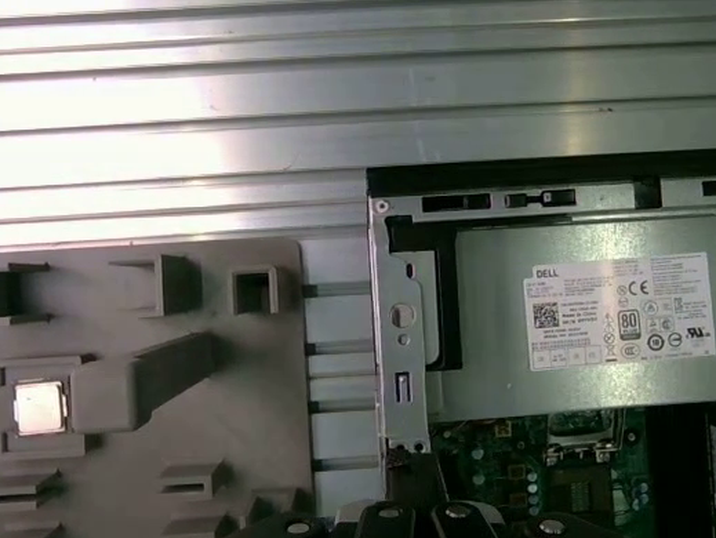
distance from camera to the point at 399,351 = 20.4 centimetres
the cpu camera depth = 36.2 centimetres
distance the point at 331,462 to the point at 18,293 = 24.2 centimetres
